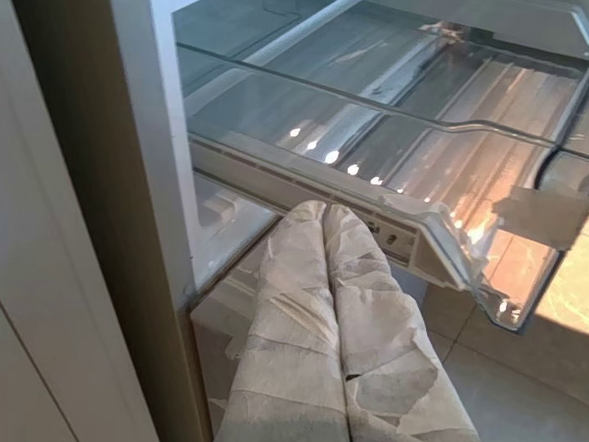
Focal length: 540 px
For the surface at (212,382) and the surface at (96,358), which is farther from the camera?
It would be the surface at (212,382).
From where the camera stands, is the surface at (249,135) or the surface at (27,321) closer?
That would be the surface at (27,321).
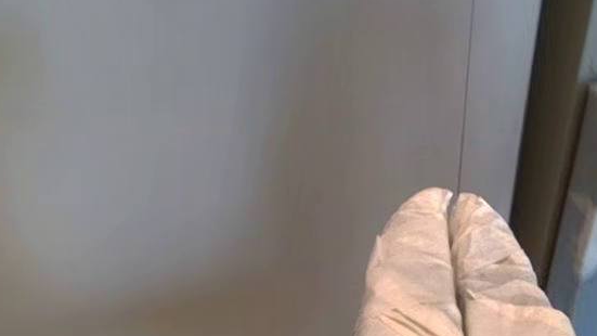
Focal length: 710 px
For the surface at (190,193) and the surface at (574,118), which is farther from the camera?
It would be the surface at (574,118).
